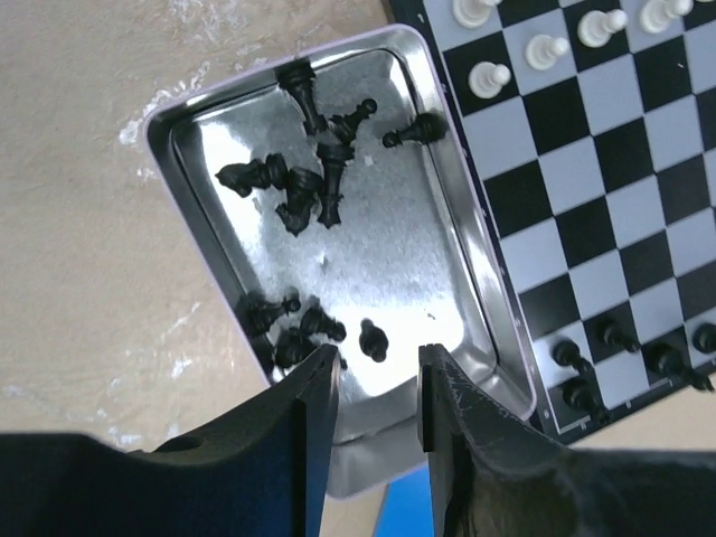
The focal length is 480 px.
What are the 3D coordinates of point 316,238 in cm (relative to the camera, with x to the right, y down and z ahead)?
(-2.0, -1.5, 24.7)

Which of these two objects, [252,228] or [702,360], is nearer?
[252,228]

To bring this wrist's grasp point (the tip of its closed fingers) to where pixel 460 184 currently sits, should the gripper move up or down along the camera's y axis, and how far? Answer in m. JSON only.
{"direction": "up", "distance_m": 0.067}

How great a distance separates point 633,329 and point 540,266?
0.075 m

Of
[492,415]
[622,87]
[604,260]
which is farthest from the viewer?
[604,260]

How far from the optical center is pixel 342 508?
0.946 feet

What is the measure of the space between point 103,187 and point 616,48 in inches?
10.04

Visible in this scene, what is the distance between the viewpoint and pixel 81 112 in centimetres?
22.5

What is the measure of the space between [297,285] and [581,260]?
15.3 cm

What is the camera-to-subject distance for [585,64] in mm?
227

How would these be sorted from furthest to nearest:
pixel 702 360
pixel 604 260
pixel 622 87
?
pixel 702 360
pixel 604 260
pixel 622 87

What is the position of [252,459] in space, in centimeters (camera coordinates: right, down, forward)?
(-1.4, 2.5, 6.5)

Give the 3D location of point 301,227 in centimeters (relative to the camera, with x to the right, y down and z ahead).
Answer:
(-2.7, -2.0, 23.8)

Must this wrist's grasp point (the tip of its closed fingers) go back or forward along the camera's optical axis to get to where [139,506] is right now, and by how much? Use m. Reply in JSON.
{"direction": "back", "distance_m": 0.104}

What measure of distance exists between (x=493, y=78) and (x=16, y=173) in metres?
0.214

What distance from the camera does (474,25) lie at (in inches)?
8.41

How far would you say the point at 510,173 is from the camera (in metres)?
0.236

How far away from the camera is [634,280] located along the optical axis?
0.258 meters

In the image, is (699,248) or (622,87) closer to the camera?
(622,87)

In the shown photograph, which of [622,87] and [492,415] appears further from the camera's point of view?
[622,87]

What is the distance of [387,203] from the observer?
246 mm

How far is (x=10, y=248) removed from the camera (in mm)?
234

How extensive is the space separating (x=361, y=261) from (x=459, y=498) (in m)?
0.196

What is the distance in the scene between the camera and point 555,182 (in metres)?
0.240

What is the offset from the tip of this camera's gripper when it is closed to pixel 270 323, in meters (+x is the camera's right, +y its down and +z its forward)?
(-0.051, 0.001, 0.093)

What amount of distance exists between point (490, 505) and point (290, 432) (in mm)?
45

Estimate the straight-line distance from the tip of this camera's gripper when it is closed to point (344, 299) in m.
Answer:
0.110
